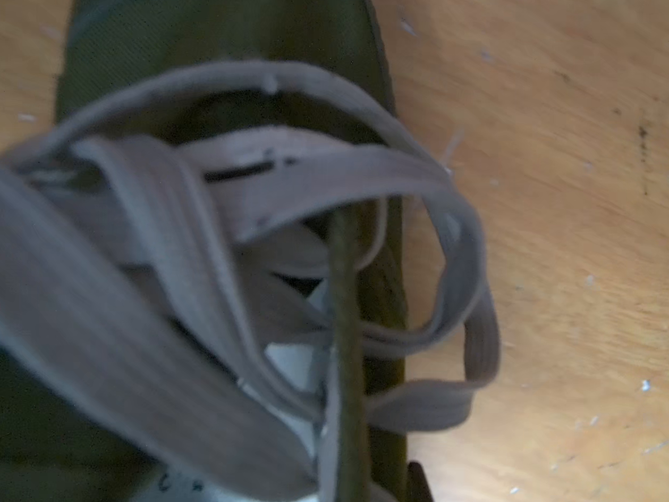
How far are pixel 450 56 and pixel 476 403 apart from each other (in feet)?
0.41

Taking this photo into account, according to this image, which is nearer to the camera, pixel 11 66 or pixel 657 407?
pixel 657 407

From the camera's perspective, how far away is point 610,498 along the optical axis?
0.401 feet

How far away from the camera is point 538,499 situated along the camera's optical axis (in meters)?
0.12

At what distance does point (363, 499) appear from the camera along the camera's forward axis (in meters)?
0.06

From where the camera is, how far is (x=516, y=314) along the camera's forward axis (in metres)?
0.13

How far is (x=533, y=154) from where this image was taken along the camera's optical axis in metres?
0.13

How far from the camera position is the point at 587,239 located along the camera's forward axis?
0.13 metres

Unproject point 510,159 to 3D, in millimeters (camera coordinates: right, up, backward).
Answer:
(69, 33, -132)

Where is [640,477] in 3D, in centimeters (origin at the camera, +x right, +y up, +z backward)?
(12.3, -8.6, -12.2)

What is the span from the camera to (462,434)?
12.8cm

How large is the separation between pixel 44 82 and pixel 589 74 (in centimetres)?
20.1

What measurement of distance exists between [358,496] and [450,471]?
91 millimetres

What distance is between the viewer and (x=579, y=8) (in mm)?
134

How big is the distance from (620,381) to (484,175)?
9.5 centimetres

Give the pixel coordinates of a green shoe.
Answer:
(222,26)

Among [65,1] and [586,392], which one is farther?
[65,1]
